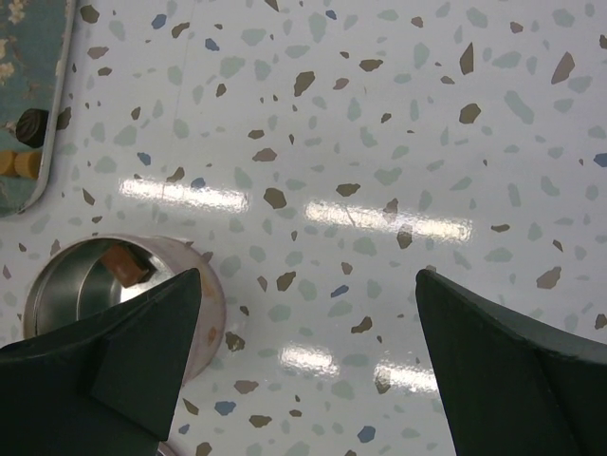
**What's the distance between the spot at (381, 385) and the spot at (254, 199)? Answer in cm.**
18.6

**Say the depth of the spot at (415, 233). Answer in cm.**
30.3

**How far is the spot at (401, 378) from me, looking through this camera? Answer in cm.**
30.0

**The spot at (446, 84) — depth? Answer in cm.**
30.4

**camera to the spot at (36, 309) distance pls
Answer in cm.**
27.7

